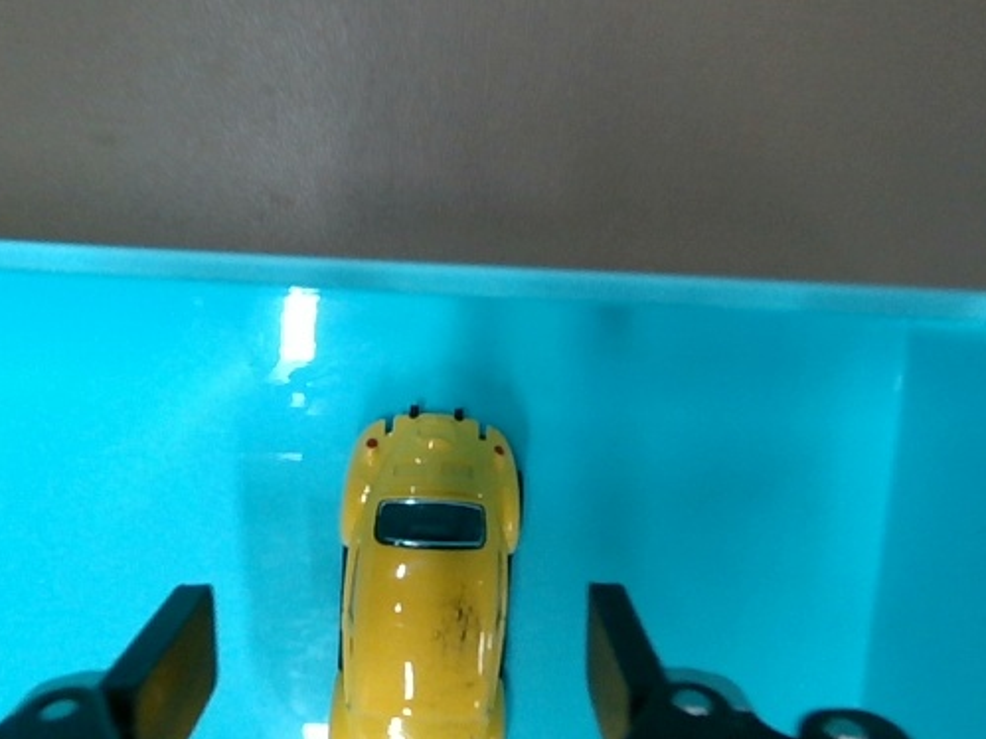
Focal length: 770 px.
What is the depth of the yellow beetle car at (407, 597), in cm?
17.3
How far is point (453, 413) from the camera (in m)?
0.194
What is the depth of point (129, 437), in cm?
20.2
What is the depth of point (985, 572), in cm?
18.0
